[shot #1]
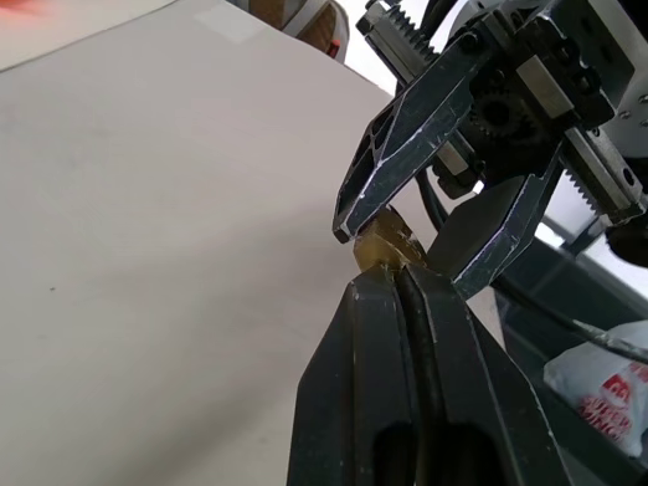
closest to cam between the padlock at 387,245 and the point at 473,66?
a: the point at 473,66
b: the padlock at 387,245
b
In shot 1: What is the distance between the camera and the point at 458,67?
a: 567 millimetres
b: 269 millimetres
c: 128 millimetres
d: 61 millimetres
c
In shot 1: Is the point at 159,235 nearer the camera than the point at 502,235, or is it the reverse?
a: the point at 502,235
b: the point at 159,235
a
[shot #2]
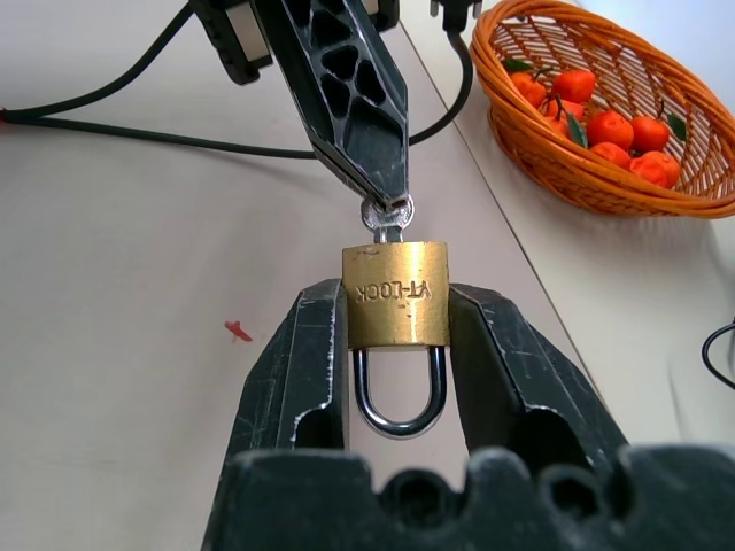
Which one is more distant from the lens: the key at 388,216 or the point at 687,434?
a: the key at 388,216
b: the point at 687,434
b
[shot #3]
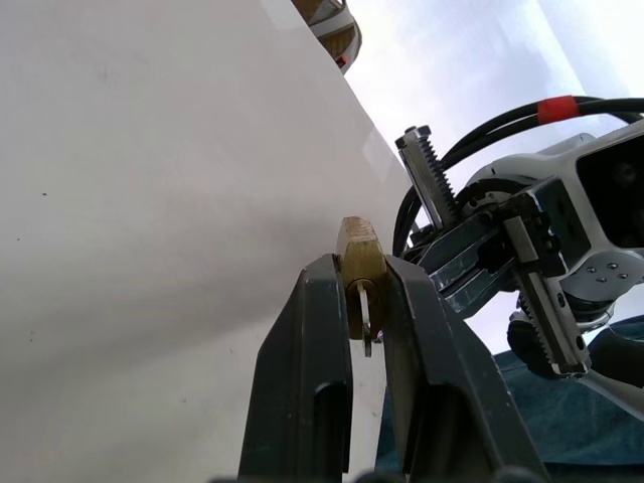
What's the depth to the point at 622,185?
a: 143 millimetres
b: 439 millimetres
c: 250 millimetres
a
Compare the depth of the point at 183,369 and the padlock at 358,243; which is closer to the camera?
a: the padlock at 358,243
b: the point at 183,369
a
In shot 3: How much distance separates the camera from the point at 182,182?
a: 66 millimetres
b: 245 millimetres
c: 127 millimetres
b
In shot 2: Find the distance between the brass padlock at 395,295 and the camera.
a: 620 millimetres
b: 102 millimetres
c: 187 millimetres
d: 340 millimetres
b
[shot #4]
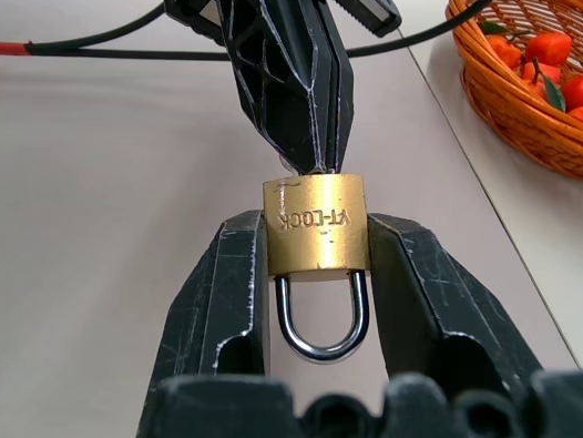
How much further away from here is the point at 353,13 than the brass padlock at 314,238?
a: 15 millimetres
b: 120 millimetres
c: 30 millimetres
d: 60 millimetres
d
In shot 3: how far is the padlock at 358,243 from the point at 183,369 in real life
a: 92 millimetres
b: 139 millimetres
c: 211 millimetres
b
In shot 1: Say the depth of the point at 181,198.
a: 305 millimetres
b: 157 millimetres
a
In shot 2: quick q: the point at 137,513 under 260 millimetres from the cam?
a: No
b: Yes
b
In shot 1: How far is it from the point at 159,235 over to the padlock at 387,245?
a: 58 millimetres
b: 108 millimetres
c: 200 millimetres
c
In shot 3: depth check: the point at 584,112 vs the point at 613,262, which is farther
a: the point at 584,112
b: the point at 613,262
b
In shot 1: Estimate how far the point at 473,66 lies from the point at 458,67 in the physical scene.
5 millimetres
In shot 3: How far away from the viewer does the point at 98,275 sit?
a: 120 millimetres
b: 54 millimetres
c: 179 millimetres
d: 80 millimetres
c
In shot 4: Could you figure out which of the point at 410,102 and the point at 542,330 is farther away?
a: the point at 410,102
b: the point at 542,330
a
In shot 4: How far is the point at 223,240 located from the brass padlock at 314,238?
21 millimetres
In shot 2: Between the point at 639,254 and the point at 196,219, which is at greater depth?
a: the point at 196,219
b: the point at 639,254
b
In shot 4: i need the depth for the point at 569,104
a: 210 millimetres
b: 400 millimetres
b
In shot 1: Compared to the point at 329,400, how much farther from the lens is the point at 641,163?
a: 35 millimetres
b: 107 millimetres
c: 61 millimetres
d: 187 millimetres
d
